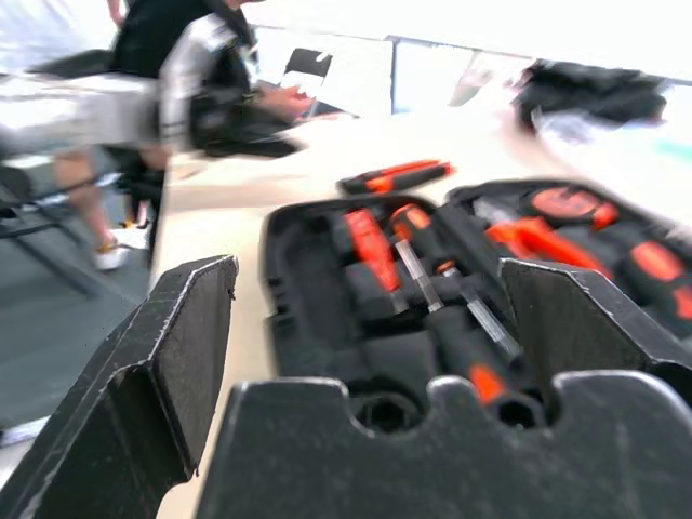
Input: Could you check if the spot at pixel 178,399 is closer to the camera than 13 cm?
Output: Yes
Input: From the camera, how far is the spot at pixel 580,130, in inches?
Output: 19.7 in
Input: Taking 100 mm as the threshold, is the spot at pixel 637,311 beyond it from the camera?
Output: No
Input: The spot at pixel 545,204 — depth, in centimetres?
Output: 35.8 cm
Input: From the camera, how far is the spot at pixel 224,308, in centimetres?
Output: 9.5 cm
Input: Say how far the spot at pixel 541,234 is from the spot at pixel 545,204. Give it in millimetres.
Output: 56 mm
